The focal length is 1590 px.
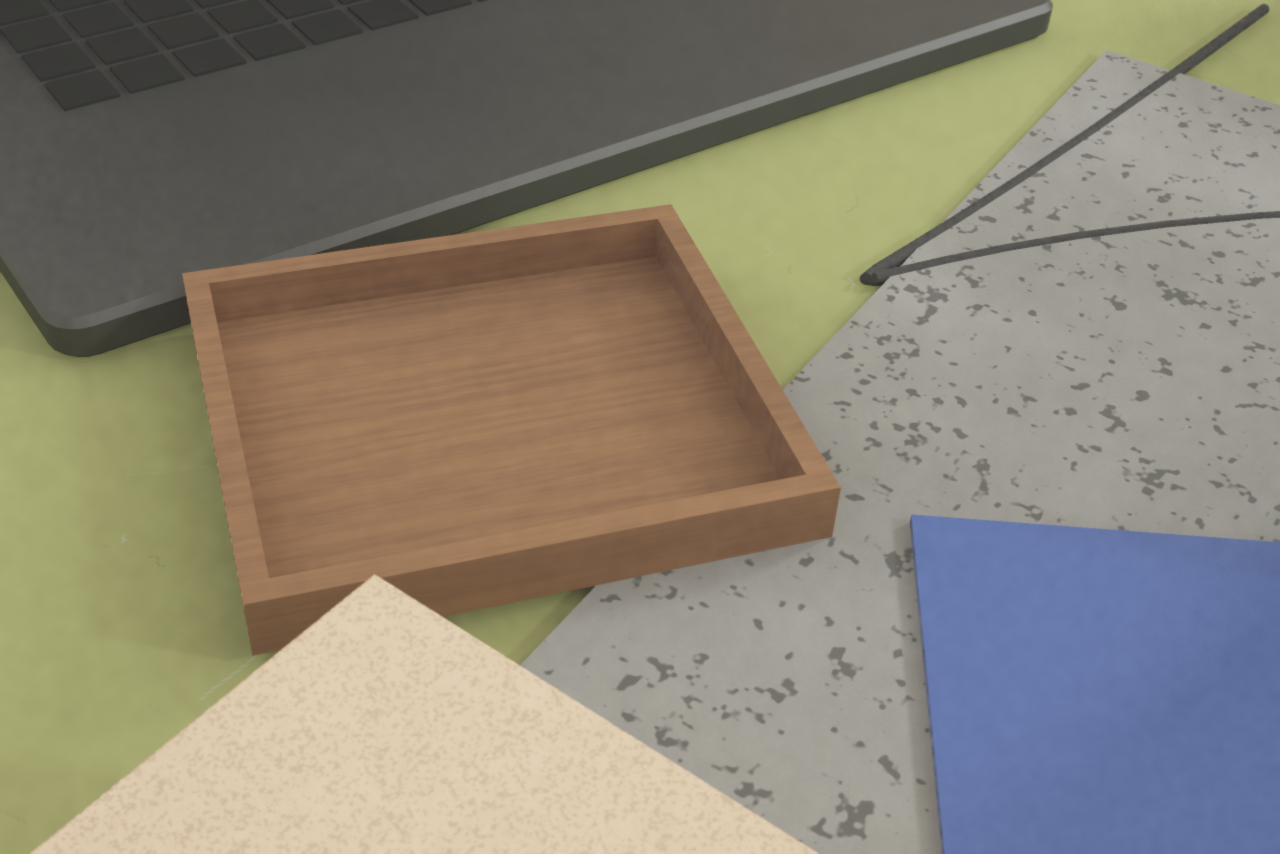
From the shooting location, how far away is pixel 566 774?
0.706 feet

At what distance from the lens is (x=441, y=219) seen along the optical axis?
0.416 m

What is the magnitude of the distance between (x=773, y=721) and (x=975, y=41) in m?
0.282

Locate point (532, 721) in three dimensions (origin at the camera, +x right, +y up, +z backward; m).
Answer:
(-0.015, -0.041, -0.222)

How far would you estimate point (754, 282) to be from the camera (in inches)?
16.29

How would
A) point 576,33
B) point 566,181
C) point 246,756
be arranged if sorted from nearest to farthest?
point 246,756, point 566,181, point 576,33

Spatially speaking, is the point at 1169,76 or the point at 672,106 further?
the point at 1169,76

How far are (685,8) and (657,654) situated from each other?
260 mm

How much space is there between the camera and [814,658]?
31.4cm

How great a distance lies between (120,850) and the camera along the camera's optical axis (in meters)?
0.203

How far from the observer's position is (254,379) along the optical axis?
14.40 inches

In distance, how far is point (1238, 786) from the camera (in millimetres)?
293

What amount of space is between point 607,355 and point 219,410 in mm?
92

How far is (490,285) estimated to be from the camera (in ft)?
1.304

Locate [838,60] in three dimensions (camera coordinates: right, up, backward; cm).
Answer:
(6.0, 11.1, -48.2)

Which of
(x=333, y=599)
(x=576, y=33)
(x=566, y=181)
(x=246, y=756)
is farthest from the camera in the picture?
(x=576, y=33)

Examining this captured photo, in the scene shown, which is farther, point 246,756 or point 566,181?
point 566,181

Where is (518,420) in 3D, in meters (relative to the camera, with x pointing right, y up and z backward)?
(-0.028, 0.001, -0.359)

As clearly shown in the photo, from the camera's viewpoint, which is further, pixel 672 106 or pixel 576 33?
pixel 576 33

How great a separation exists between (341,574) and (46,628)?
0.062 meters

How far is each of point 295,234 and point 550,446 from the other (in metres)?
0.097

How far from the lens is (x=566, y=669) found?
0.309m

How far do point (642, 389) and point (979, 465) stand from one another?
0.079 metres
